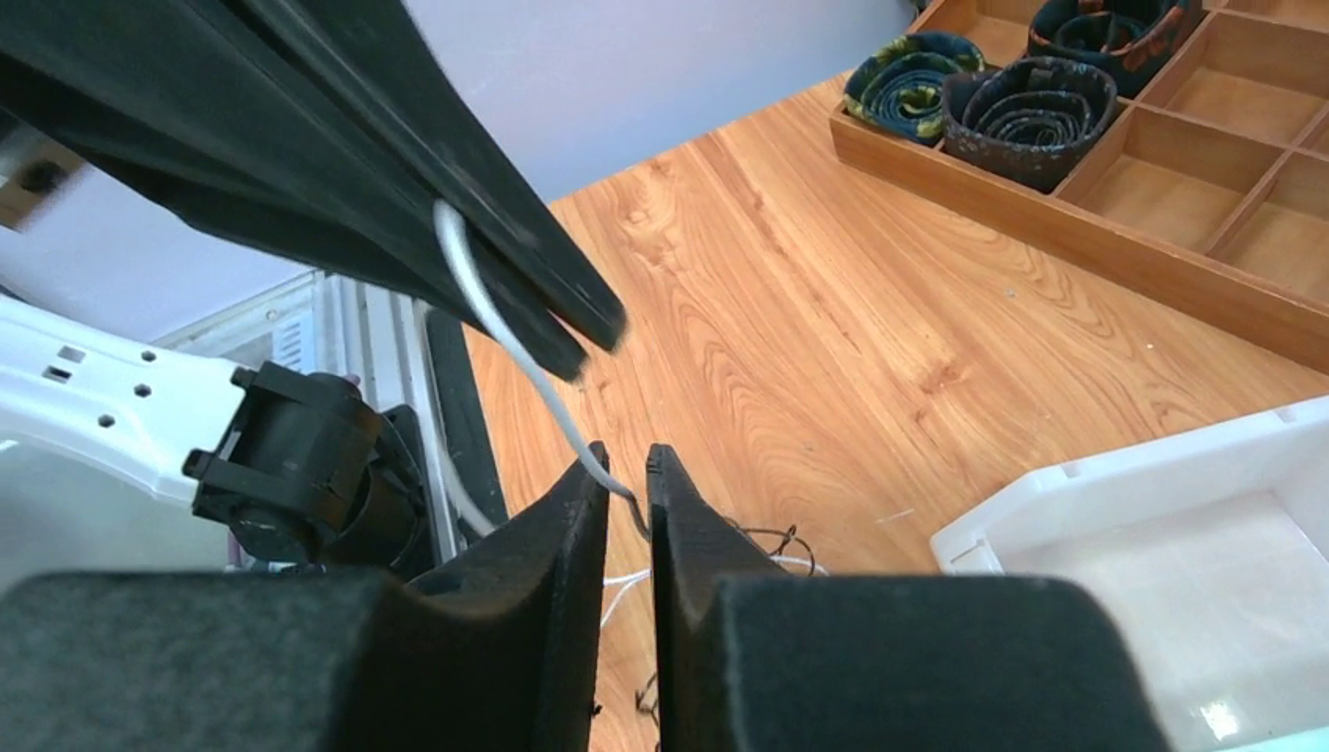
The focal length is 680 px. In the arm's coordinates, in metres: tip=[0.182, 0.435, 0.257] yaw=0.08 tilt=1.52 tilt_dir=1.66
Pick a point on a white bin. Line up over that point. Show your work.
White bin: pixel (1179, 520)
Going straight down, the gripper lands at: (631, 460)
Offset right in the image ≈ 0.220 m
Offset up in the image ≈ 0.069 m, after correcting for the viewing angle (in raw pixels, the point is below the landing spot)
Image right, in the arm's axes = (cos(yaw), sin(yaw)) = (cos(0.08), sin(0.08)) = (0.997, 0.080)
Image up, in the arm's axes = (-sin(yaw), cos(yaw)) = (-0.080, 0.997)
Move = offset right × image right + offset up × image up = 0.220 × (0.997, 0.080) + 0.069 × (-0.080, 0.997) = (0.214, 0.086) m
New position = tip + move = (0.182, 0.435) + (0.214, 0.086) = (0.396, 0.521) m
Distance to move = √(0.214² + 0.086²) = 0.231 m
Lined up before moving (within 0.02 m)? 0.231 ≥ 0.02, so no
